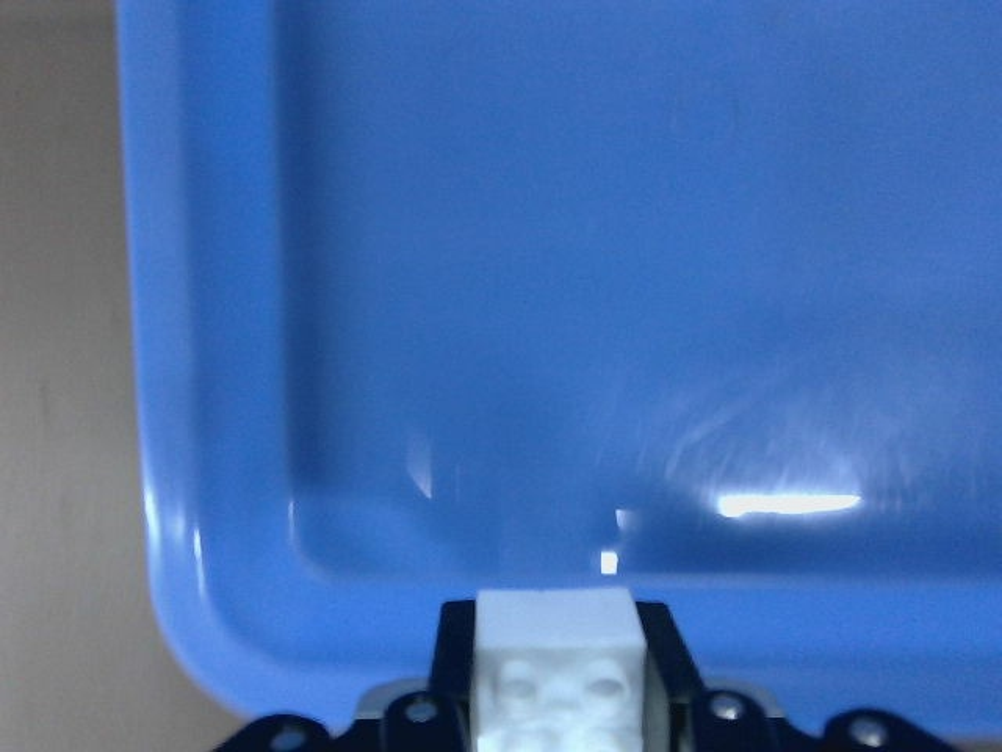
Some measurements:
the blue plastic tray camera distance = 19.2 centimeters
